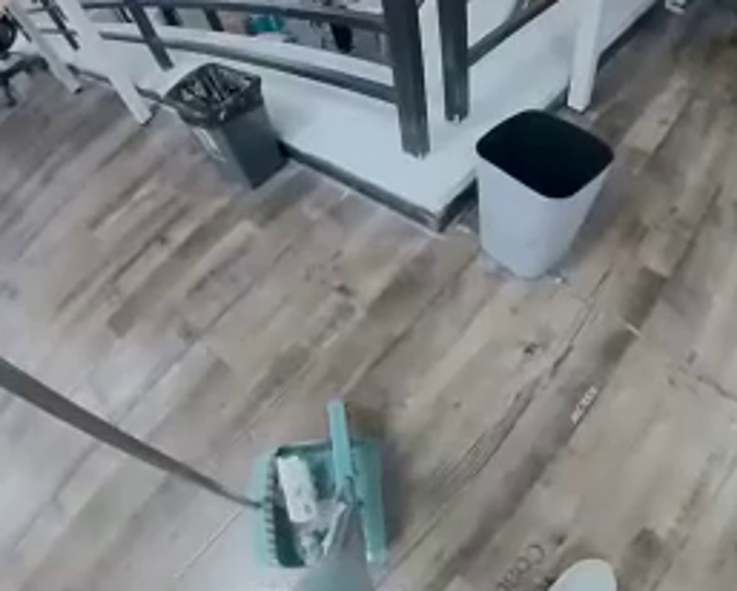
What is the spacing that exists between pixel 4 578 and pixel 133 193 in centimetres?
126.5

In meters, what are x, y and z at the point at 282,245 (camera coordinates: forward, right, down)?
(1.134, -0.223, -0.135)

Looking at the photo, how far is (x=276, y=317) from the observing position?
1.02 m

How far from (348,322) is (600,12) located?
102.4cm

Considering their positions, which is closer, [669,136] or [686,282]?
[686,282]

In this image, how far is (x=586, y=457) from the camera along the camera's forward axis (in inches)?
28.74

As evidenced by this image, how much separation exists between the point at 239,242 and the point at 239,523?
73.5 centimetres

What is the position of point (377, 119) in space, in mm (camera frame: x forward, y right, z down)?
(1200, 27, -490)

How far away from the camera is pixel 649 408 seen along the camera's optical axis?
75.7 centimetres

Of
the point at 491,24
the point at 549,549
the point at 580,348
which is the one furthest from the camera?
the point at 491,24

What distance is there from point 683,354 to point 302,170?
108.6 cm

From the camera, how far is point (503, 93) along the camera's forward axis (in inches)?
46.73

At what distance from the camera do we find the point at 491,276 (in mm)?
978

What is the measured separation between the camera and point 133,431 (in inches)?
35.94

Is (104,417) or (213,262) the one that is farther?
(213,262)

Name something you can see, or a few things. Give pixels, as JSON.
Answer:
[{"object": "dustpan", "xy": [291, 494]}]

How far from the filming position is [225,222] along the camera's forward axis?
1.23 m

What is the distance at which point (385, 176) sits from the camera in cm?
107.9
